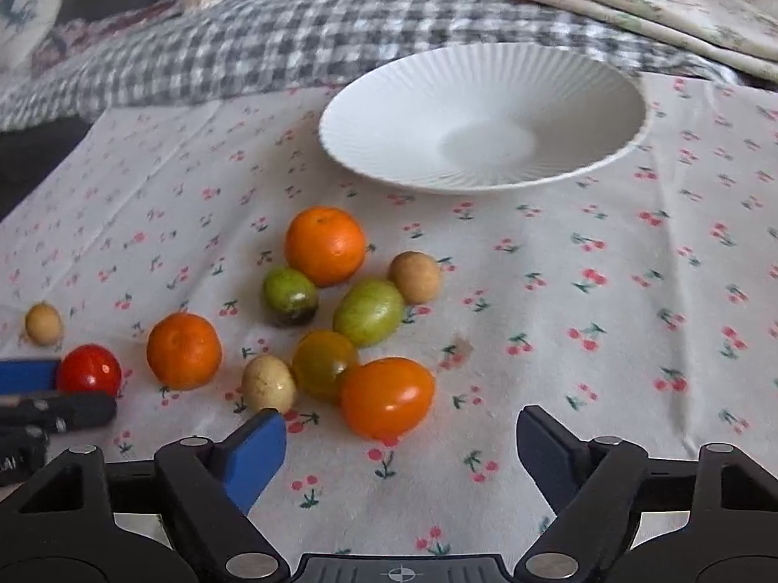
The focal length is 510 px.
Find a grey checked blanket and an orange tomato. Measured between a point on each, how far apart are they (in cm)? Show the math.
Grey checked blanket: pixel (332, 19), depth ≈ 46.4 cm
Orange tomato: pixel (389, 393), depth ≈ 19.3 cm
Gap across the image ≈ 32.4 cm
Depth gap = 46.4 − 19.3 = 27.1 cm
Distance = √(gap across the image² + depth gap²) = √(32.4² + 27.1²) = 42.2 cm
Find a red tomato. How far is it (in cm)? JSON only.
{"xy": [88, 368], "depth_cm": 22.5}
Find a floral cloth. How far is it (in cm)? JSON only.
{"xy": [746, 281], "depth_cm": 22.7}
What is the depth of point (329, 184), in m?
0.34
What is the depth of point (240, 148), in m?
0.41
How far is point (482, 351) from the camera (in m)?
0.23
